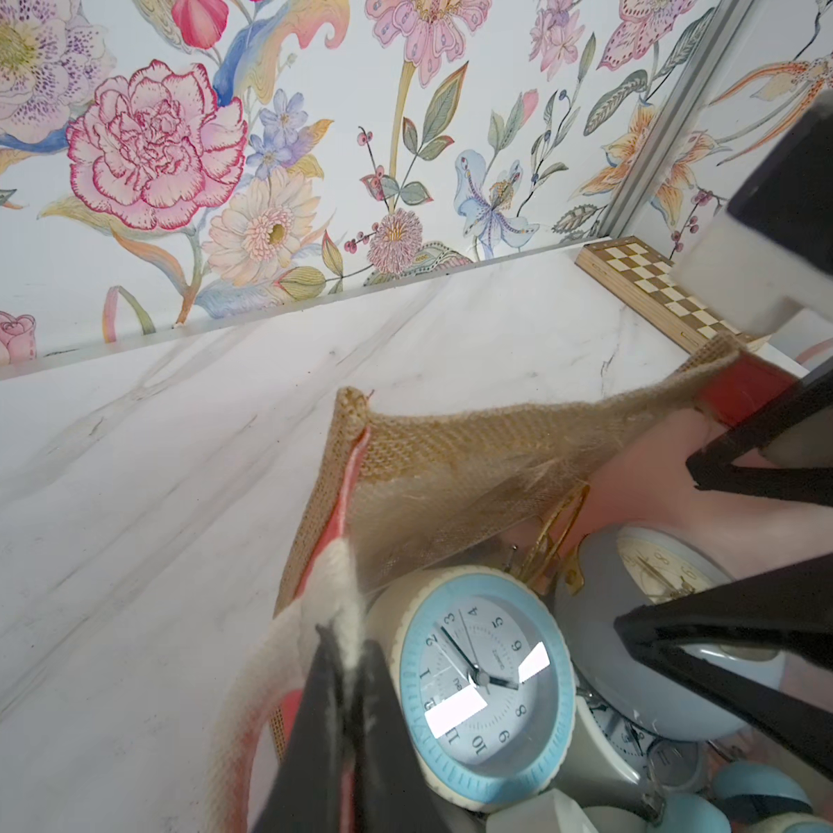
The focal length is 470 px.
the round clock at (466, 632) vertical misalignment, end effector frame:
down by 8 centimeters
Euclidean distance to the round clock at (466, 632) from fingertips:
11 centimeters
